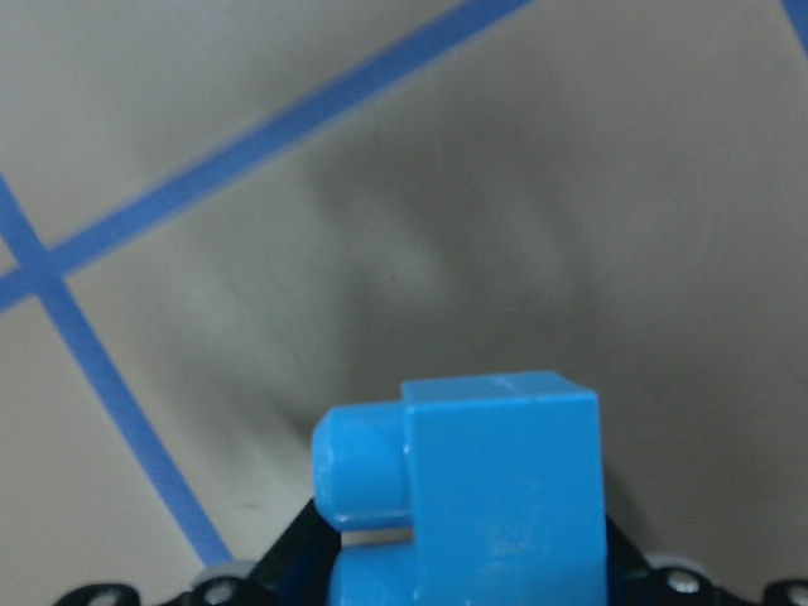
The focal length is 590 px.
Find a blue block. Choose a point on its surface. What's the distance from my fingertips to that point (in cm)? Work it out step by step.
Where the fingertips would meet: pixel (452, 515), depth ≈ 16.0 cm
Blue block: pixel (484, 463), depth ≈ 11.1 cm
Forward = object depth - fingertip depth = 11.1 - 16.0 = -4.9 cm
Right of the fingertips ≈ 0.2 cm
Down from the fingertips ≈ -2.7 cm
Total distance = sqrt(forward^2 + right^2 + down^2) = sqrt((-4.9)^2 + 0.2^2 + (-2.7)^2) = 5.6 cm
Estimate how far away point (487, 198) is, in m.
0.183
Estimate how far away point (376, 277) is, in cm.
18.6
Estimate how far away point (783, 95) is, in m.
0.180
